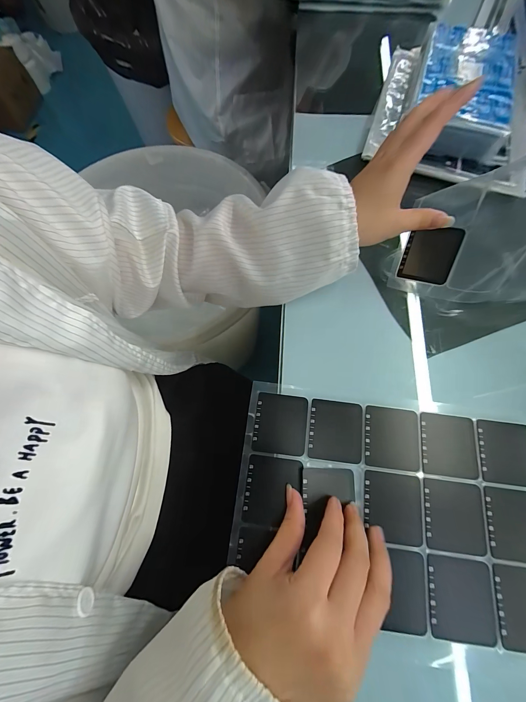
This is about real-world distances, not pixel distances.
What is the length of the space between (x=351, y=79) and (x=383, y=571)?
0.87 metres

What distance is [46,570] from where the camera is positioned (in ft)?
0.60

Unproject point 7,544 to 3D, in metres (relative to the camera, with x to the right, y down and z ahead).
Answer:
(-0.158, 0.120, 0.169)

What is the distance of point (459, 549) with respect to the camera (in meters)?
0.22

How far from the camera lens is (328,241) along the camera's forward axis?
10.00 inches

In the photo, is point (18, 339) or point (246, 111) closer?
point (18, 339)

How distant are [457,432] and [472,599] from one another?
0.429ft

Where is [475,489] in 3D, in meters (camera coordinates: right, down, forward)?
(0.191, 0.124, 0.237)

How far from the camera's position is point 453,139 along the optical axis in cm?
33.9

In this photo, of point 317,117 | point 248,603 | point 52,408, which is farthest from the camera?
point 317,117

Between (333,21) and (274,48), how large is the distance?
0.30 m

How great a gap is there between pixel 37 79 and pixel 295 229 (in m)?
2.27

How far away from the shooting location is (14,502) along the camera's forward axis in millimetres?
181

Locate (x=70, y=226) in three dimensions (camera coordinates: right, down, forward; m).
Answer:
(-0.150, -0.096, 0.218)

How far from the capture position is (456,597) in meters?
0.21

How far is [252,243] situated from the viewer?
0.28 m

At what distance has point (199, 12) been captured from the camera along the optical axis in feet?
1.88

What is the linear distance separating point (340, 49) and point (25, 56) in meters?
1.93

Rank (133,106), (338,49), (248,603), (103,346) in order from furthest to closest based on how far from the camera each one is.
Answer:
(133,106) > (338,49) > (103,346) > (248,603)

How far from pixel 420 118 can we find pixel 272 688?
1.412ft

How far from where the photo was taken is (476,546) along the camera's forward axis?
0.22 metres

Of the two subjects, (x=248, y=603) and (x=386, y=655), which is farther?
(x=386, y=655)

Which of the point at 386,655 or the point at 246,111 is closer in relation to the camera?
the point at 386,655
